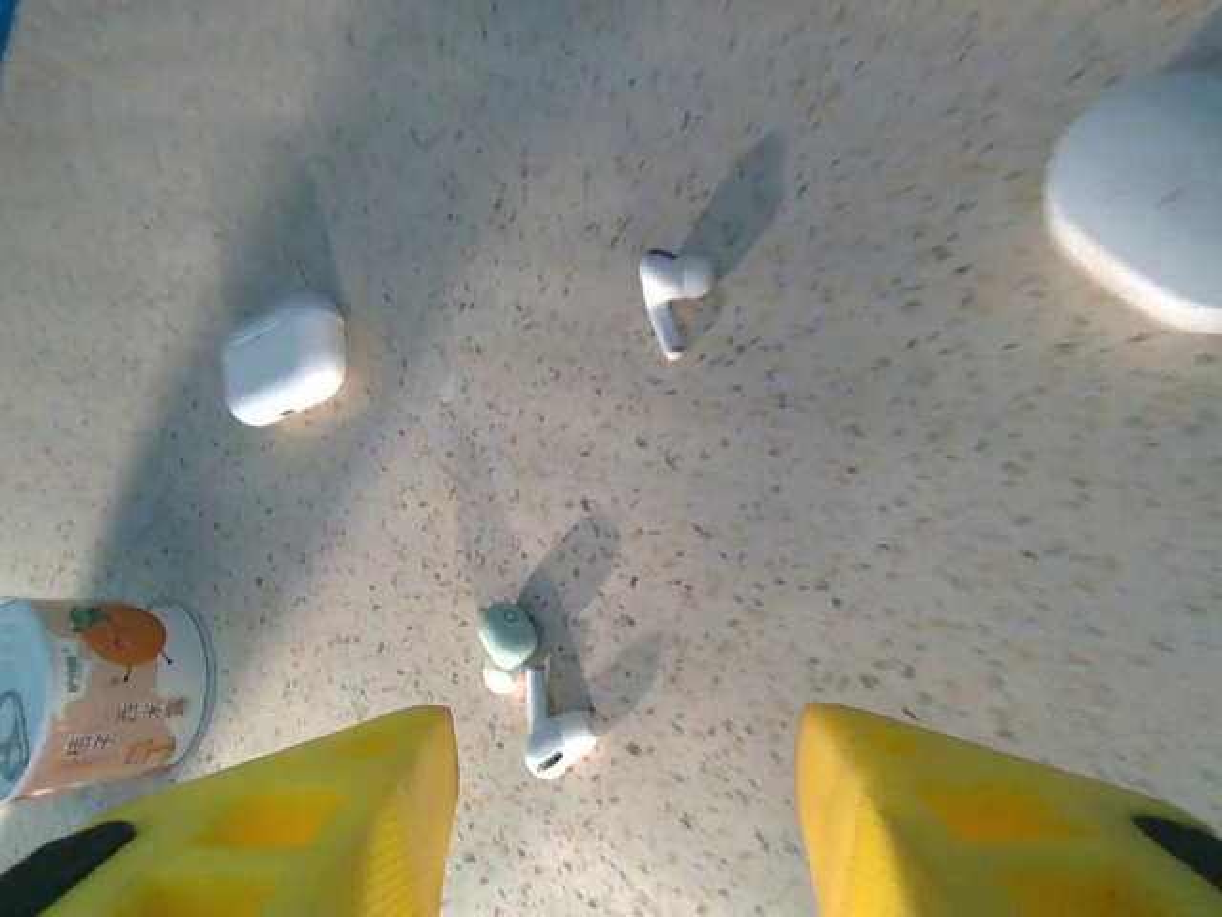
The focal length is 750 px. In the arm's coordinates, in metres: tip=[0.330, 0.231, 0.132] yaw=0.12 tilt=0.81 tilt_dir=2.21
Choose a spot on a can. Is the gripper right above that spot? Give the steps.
Can: pixel (96, 690)
Where the gripper would land: (831, 686)
Error right in the picture ≈ -0.253 m
Error up in the picture ≈ -0.006 m
Picture right, in the arm's axes = (cos(yaw), sin(yaw)) = (cos(0.12), sin(0.12)) = (0.993, 0.120)
Picture up, in the arm's axes = (-sin(yaw), cos(yaw)) = (-0.120, 0.993)
Move = error right * picture right + error up * picture up = -0.253 * (0.993, 0.120) + (-0.006) * (-0.120, 0.993) = (-0.251, -0.036) m
Goal = tip + move = (0.330, 0.231) + (-0.251, -0.036) = (0.079, 0.195) m
Length of the move = sqrt((-0.251)^2 + (-0.036)^2) = 0.254 m
Lined up (within 0.02 m)? 0.254 >= 0.02, so no
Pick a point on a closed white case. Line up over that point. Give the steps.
Closed white case: pixel (283, 356)
Where the gripper would land: (831, 686)
Error right in the picture ≈ -0.193 m
Error up in the picture ≈ 0.119 m
Picture right, in the arm's axes = (cos(yaw), sin(yaw)) = (cos(0.12), sin(0.12)) = (0.993, 0.120)
Picture up, in the arm's axes = (-sin(yaw), cos(yaw)) = (-0.120, 0.993)
Move = error right * picture right + error up * picture up = -0.193 * (0.993, 0.120) + 0.119 * (-0.120, 0.993) = (-0.206, 0.095) m
Goal = tip + move = (0.330, 0.231) + (-0.206, 0.095) = (0.124, 0.326) m
Length of the move = sqrt((-0.206)^2 + 0.095^2) = 0.227 m
Lined up before the move (within 0.02 m)? 0.227 >= 0.02, so no
